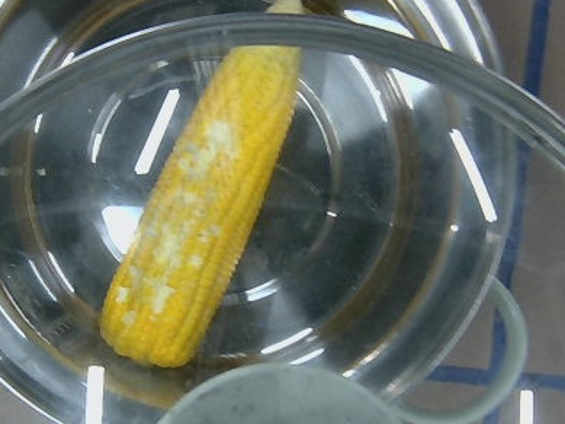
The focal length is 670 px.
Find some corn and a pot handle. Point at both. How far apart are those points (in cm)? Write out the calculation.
Corn: at (172, 279), depth: about 30.6 cm
Pot handle: at (468, 414), depth: about 28.3 cm
Gap in the image plane: about 13.9 cm
Depth gap = 30.6 - 28.3 = 2.3 cm
Total distance = sqrt(gap in the image plane^2 + depth gap^2) = sqrt(13.9^2 + 2.3^2) = 14.1 cm
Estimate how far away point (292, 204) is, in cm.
35.5
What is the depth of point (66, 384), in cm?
29.1
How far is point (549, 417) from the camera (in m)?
0.407
